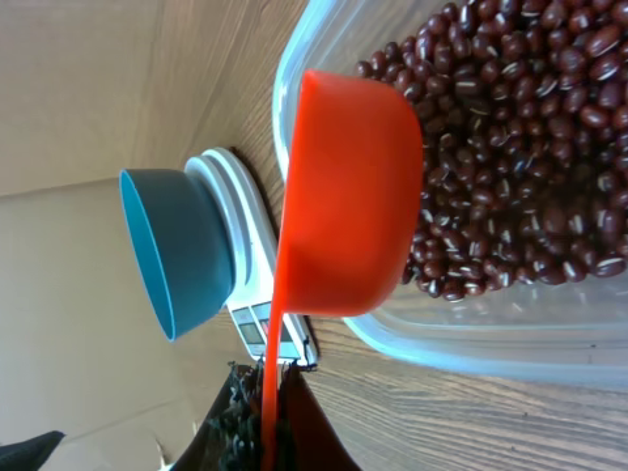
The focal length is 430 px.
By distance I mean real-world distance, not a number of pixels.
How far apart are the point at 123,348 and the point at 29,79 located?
746 millimetres

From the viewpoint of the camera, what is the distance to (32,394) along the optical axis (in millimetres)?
958

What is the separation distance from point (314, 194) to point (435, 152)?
6.8 centimetres

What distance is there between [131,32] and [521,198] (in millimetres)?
563

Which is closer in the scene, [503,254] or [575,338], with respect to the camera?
[575,338]

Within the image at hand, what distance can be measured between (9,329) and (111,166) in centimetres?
45.5

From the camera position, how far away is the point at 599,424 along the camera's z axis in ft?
0.555

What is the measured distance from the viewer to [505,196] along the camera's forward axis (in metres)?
0.136

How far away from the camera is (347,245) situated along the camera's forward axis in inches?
3.71

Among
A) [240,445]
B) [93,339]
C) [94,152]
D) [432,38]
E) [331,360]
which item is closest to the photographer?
[240,445]

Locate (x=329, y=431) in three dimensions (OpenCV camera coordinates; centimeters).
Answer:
(0.2, 3.0, 6.6)

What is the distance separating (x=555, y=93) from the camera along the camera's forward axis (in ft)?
0.400

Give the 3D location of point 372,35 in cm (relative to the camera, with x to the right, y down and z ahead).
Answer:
(1.9, -6.5, 13.9)

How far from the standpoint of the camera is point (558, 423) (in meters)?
0.184

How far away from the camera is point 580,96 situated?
11.8cm

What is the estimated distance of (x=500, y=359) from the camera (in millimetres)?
106

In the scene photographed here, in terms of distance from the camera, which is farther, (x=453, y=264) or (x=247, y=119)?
(x=247, y=119)

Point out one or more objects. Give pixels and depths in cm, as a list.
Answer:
- bean bed (518, 156): 13.2 cm
